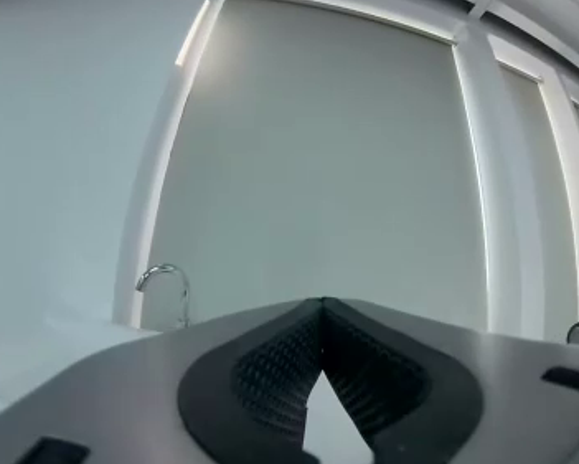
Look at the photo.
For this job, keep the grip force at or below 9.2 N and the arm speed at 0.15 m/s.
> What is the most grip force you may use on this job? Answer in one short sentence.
The most grip force I may use is 9.2 N.
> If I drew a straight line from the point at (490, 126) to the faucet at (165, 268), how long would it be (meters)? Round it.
1.60m
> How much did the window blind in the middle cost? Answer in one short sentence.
I can't tell from the photo what the blind cost.
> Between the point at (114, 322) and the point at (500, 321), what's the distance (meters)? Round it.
1.58m
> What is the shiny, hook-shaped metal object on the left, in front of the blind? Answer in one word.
Faucet
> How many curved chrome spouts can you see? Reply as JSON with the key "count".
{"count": 1}
